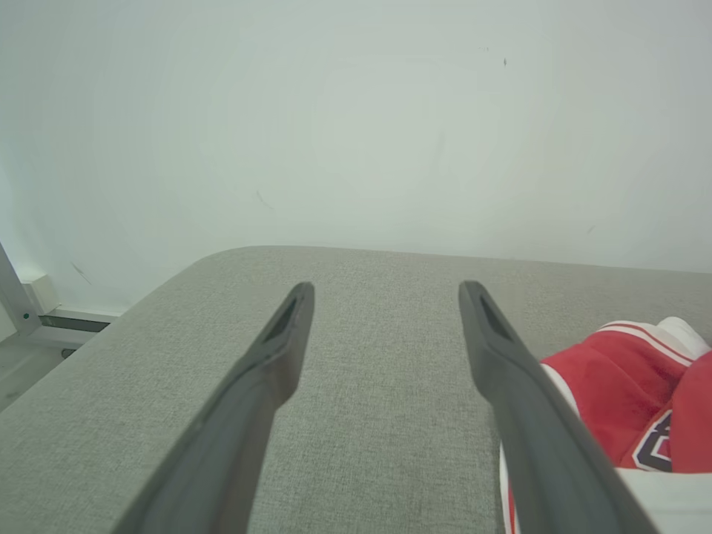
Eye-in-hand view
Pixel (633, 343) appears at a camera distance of 9.1 inches.
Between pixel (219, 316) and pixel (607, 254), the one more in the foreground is pixel (219, 316).
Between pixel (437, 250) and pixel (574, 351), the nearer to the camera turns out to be pixel (574, 351).
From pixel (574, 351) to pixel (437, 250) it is 17.0 inches.
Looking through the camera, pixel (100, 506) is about 8.1 inches away.
